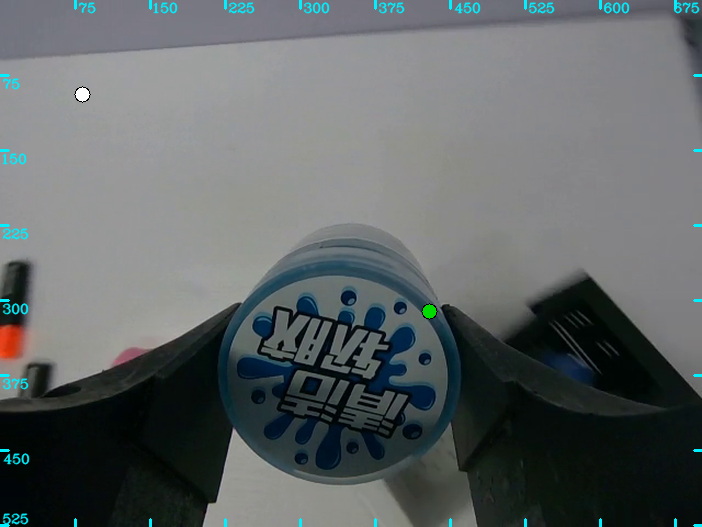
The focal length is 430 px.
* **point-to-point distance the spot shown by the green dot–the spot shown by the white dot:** 23.2 inches.
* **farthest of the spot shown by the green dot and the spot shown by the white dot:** The spot shown by the white dot.
